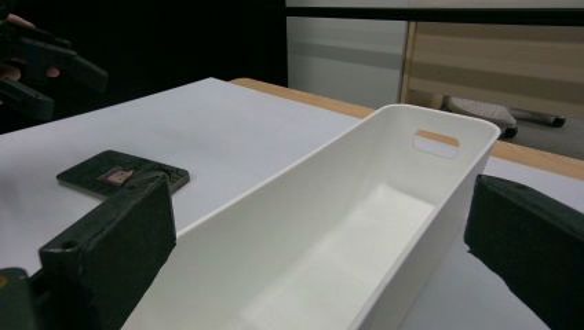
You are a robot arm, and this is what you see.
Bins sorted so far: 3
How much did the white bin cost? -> I can't tell its price from the photo.
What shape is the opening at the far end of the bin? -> A rounded oblong slot
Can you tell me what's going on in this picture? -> A gripper's two dark jaws are spread around a long white bin on a pale tabletop, with a flat dark object lying off to the left.
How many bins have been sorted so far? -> 3 bins
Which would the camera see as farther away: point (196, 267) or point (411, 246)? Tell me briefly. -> Point (196, 267), by depth.
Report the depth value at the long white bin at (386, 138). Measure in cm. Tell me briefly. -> Depth: 29.8 cm.
